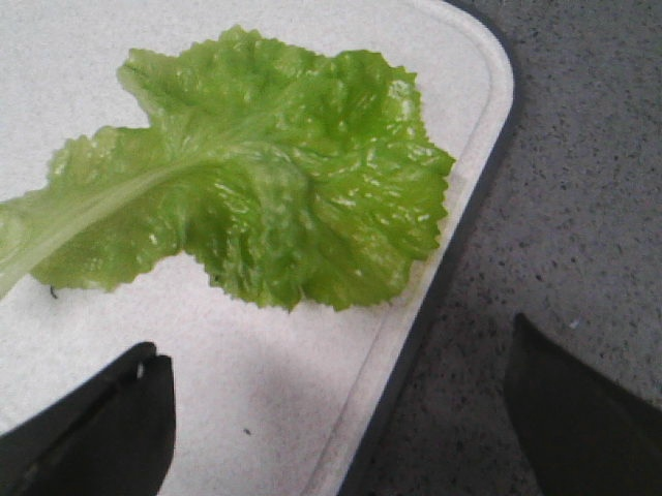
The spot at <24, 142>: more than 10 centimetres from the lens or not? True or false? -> true
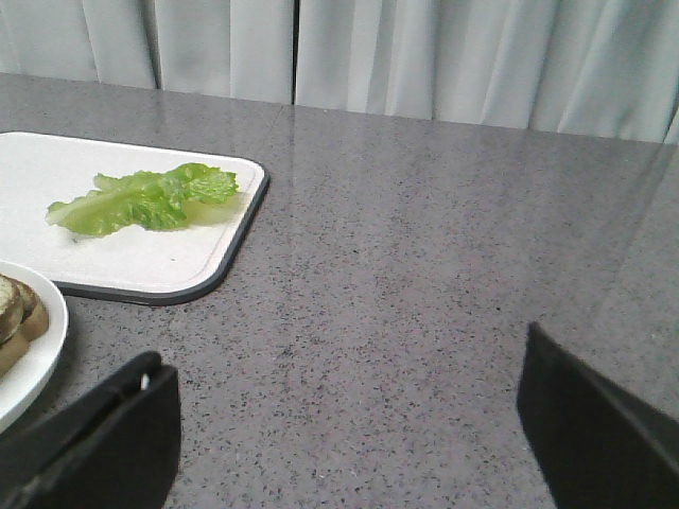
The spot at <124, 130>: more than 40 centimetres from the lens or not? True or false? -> true
